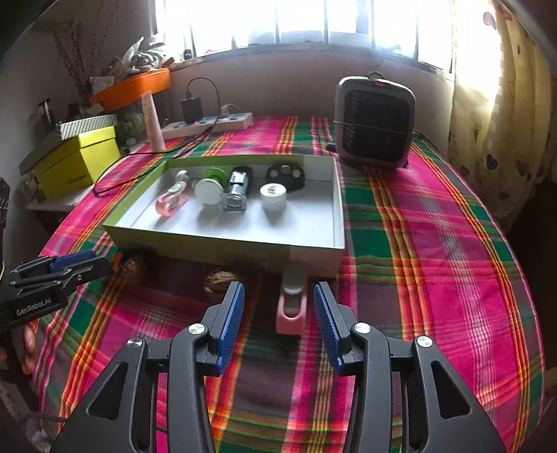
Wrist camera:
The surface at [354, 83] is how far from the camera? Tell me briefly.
0.222 metres.
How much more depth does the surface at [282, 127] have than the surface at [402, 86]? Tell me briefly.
0.240 metres.
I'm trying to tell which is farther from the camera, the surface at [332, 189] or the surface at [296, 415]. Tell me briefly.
The surface at [332, 189].
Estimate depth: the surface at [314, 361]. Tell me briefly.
Somewhere near 0.121 metres.
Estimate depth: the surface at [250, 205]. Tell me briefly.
0.236 metres or so.
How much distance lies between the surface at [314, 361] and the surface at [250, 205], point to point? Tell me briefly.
The distance is about 0.172 metres.
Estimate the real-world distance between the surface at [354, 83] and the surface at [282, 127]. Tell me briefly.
That's roughly 0.244 metres.
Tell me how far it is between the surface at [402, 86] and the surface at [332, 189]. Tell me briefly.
They're about 0.188 metres apart.
